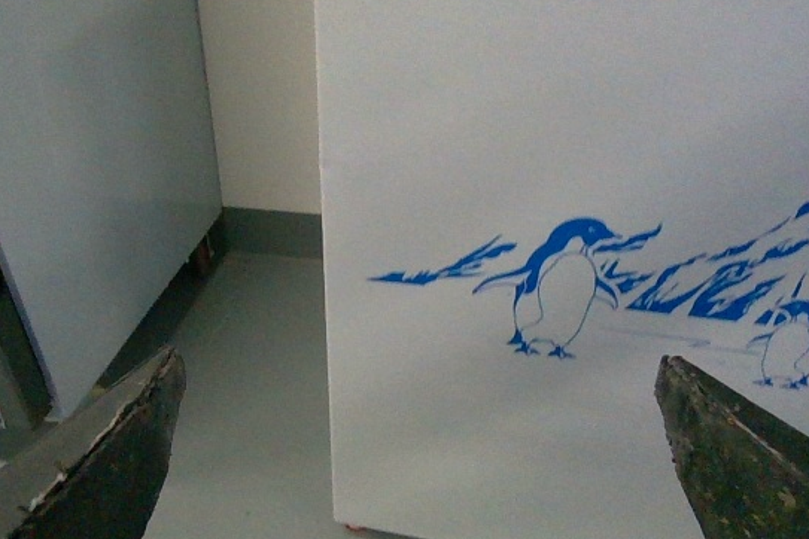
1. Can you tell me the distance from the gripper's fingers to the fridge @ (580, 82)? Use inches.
12 inches
